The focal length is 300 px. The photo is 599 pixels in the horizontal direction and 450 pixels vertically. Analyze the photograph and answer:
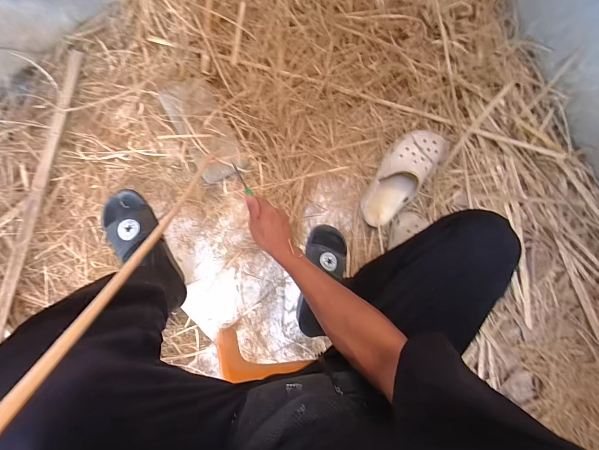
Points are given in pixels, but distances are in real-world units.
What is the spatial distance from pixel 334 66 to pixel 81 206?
26.09 inches

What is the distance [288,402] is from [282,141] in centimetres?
51.1

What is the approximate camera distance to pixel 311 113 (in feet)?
2.35

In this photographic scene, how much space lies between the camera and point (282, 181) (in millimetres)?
679

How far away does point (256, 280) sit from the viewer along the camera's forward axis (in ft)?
2.40

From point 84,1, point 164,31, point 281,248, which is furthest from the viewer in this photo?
point 164,31

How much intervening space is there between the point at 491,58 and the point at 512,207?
15.42 inches

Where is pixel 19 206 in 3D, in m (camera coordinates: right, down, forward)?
(-0.588, -0.038, 0.628)

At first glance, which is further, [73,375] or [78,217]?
[78,217]

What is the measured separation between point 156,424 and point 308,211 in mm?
536

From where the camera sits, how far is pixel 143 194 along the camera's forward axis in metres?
0.69

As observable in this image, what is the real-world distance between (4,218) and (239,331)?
0.55 metres

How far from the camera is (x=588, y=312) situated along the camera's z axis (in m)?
0.90

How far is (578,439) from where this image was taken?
874 millimetres

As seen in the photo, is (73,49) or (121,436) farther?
(73,49)

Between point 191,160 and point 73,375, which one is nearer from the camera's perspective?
point 73,375

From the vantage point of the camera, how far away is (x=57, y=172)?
64.5 centimetres

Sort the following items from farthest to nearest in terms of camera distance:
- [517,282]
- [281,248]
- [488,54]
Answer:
1. [517,282]
2. [488,54]
3. [281,248]

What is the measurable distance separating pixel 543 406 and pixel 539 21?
1.04 meters

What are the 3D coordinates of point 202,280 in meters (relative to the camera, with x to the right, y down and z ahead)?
(-0.232, 0.132, 0.712)

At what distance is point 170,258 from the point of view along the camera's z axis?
687 mm

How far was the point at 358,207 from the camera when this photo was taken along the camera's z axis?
764 mm

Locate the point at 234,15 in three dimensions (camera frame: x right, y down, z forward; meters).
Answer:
(-0.144, -0.463, 0.666)
